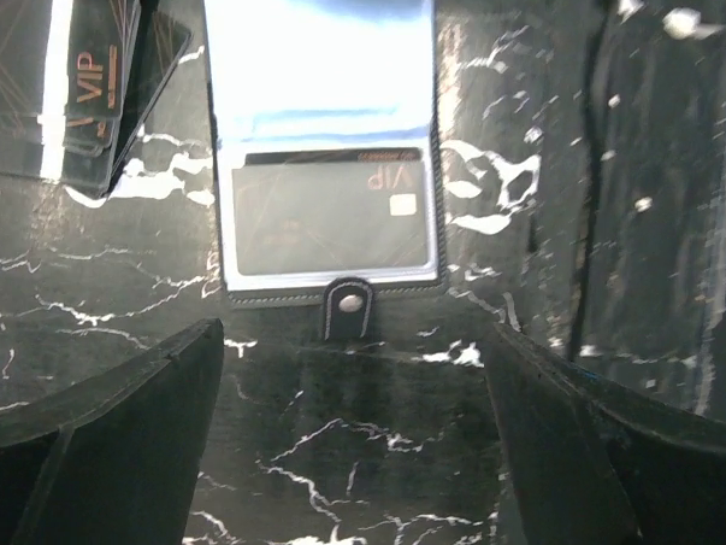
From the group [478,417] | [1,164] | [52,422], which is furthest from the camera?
[478,417]

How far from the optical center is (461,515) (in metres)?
0.254

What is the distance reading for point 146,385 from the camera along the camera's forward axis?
96mm

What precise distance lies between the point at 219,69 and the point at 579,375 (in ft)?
0.640

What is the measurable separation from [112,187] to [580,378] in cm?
21.0

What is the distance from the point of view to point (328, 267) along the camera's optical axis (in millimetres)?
232

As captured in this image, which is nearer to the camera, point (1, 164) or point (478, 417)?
point (1, 164)

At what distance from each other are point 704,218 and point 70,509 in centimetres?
29.0

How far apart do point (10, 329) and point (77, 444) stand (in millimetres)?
196

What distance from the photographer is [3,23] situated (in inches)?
8.24

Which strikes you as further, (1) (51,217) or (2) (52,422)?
(1) (51,217)

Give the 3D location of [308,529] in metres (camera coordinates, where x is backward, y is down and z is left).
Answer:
(-0.247, 0.122, 0.026)

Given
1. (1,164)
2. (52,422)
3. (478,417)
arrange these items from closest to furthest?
1. (52,422)
2. (1,164)
3. (478,417)

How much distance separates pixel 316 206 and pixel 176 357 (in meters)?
0.129

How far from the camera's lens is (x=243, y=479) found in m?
0.243

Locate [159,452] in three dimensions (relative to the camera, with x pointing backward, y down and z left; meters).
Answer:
(-0.103, 0.036, 0.040)

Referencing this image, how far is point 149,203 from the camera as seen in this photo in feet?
0.764

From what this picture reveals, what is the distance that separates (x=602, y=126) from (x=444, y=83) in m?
0.083

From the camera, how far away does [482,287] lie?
0.249m

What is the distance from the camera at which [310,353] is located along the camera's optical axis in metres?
0.243

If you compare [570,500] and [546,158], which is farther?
[546,158]

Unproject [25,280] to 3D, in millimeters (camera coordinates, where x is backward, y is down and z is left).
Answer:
(-229, 3, 150)

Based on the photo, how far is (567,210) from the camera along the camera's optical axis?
0.854ft
